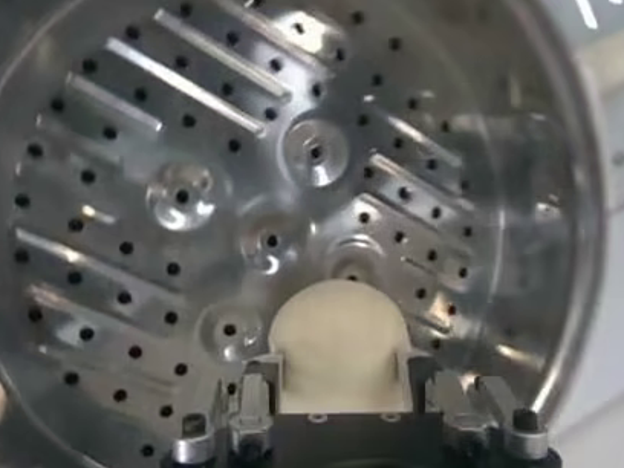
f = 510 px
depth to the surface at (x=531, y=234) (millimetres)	280
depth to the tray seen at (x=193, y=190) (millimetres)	256
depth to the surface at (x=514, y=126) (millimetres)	271
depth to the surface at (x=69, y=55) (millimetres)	233
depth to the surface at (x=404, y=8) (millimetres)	268
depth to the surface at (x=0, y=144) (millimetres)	225
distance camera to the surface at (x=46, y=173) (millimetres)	235
